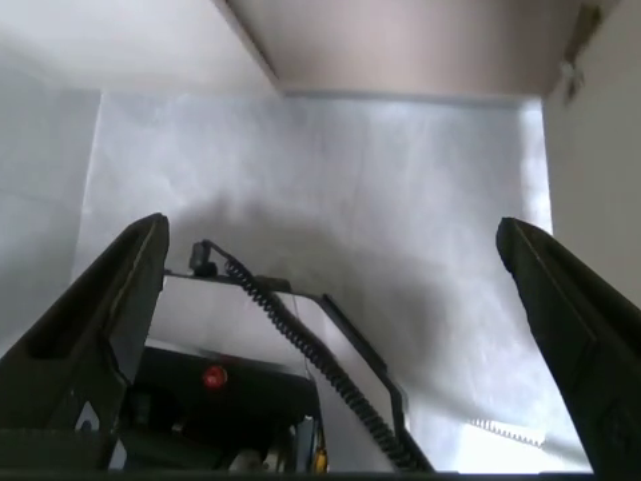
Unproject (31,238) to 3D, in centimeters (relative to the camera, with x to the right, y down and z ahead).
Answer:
(-54.6, -0.4, 79.3)

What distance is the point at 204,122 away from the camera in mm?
839

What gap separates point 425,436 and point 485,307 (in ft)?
0.784

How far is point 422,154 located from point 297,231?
10.29 inches

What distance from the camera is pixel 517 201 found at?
0.736 metres

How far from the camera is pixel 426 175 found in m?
0.764

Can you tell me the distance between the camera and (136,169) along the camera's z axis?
2.835 feet

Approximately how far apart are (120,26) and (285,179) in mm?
365

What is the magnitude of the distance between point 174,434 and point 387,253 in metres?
0.441

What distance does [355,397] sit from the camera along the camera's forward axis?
0.513 metres

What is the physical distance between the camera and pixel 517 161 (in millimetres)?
737

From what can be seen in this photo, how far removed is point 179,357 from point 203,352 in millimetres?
36

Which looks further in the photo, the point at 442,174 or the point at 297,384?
the point at 442,174

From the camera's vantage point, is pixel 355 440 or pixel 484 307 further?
pixel 484 307

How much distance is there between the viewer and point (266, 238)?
2.655ft

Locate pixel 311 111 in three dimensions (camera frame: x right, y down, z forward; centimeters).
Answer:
(-1.8, -23.8, 80.1)

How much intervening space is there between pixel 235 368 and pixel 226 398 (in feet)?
0.146

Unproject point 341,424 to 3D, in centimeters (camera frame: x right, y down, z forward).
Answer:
(2.4, 22.0, 52.1)

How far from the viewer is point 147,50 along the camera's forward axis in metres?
0.598

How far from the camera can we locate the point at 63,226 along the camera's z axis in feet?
2.823
